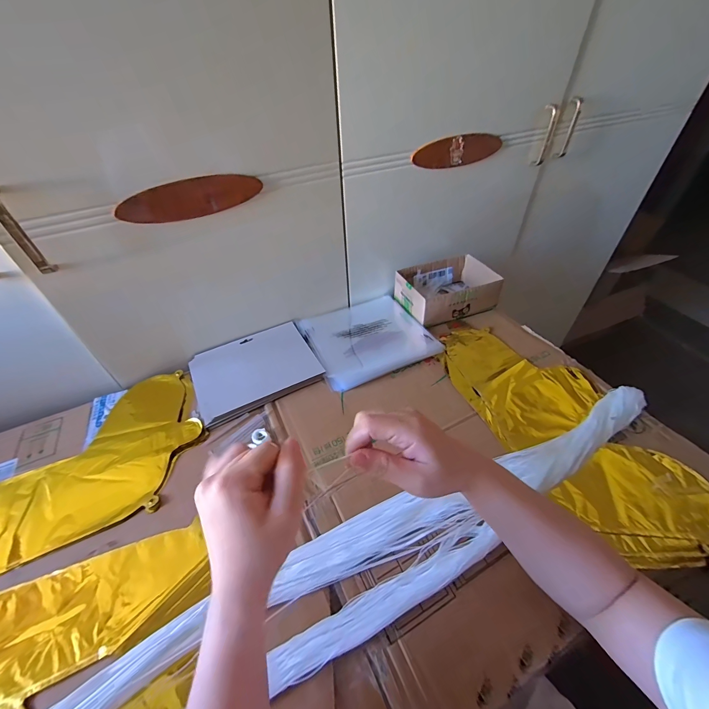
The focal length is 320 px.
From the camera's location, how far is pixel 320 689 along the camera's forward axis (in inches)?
11.94

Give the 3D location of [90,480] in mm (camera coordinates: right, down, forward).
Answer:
(-361, 173, 443)

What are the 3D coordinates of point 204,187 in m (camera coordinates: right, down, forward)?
(-0.213, -0.237, 0.459)

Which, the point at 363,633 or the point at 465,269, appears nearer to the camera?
the point at 363,633

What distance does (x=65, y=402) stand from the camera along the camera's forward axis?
91.4cm

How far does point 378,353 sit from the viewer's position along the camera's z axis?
0.593 meters

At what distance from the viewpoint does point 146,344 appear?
1.936ft

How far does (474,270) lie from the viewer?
28.12 inches

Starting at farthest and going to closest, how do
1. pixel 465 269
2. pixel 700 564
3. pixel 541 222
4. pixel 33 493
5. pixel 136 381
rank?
1. pixel 541 222
2. pixel 465 269
3. pixel 136 381
4. pixel 33 493
5. pixel 700 564

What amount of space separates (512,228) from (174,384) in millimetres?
817

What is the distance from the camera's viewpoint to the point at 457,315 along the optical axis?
666 mm

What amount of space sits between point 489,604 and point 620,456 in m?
0.286

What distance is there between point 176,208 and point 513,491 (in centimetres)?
53.7

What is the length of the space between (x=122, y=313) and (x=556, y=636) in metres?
0.737

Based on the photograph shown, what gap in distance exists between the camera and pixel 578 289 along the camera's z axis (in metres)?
1.117

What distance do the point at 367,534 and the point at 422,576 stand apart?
0.071m

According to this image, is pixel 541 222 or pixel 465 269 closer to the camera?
pixel 465 269

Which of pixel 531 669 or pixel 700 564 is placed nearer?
pixel 531 669

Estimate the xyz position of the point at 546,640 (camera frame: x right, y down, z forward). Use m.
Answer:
(0.194, 0.289, 0.327)

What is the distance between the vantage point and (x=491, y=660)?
0.317 meters

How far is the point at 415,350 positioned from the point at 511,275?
0.790m

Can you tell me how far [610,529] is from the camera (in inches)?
15.59

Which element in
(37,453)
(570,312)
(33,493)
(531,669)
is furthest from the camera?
(570,312)
